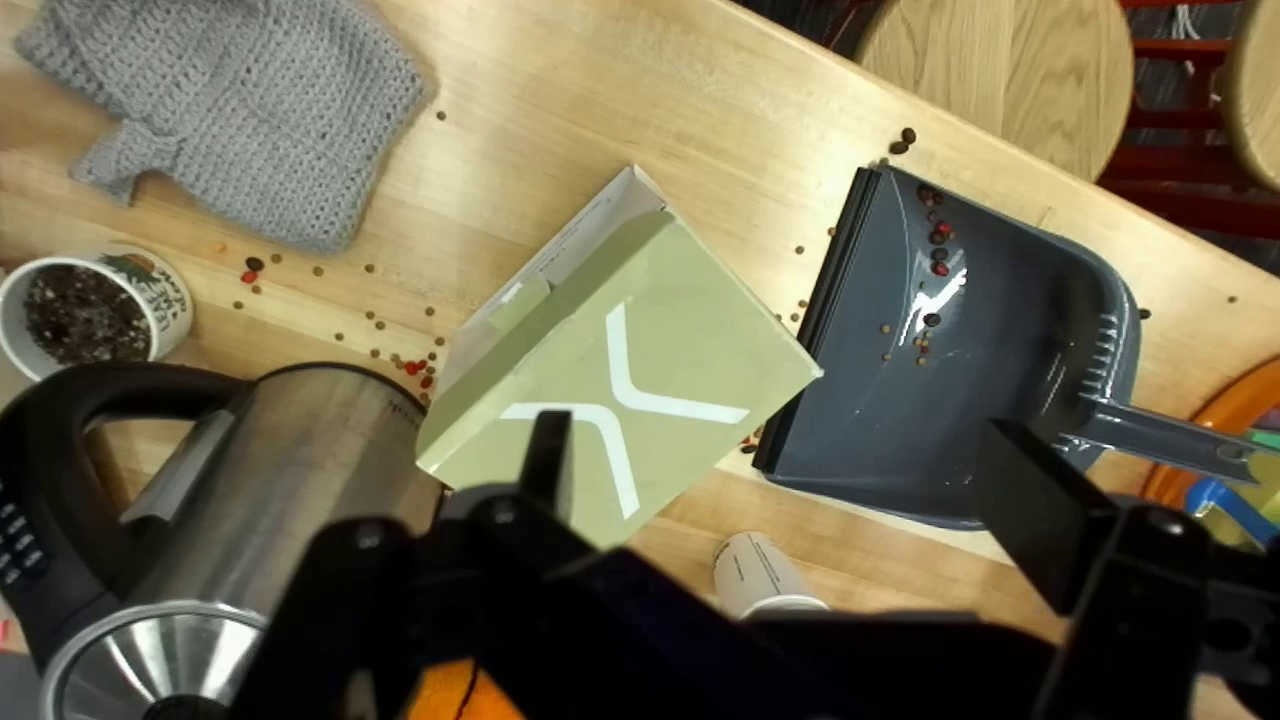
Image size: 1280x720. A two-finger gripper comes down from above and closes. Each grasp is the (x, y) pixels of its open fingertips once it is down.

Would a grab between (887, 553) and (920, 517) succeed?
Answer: No

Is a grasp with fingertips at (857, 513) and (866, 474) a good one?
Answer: Yes

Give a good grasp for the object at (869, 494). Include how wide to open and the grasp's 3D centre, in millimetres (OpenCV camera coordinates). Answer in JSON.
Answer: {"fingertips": [[889, 525], [907, 475]], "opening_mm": 41, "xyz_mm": [187, 102, 534]}

